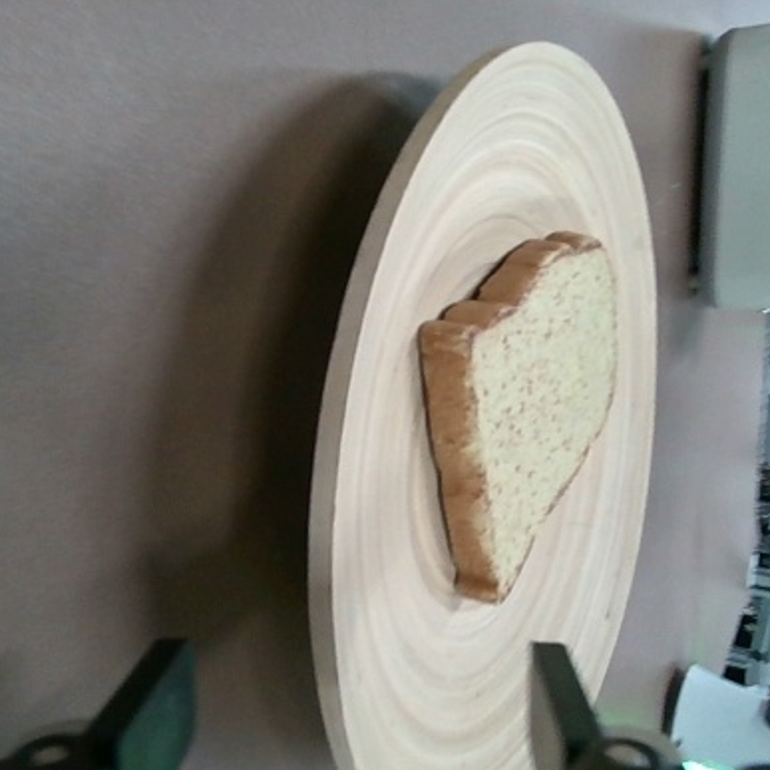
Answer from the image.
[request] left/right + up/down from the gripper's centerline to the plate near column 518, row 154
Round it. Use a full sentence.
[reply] For the TCP to aim directly at the plate, the required in-plane correction is 0.05 meters to the right and 0.15 meters up.
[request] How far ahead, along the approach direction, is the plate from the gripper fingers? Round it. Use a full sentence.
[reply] Only counting the approach direction, the plate is forward of the fingertip plane by 0.13 meters.
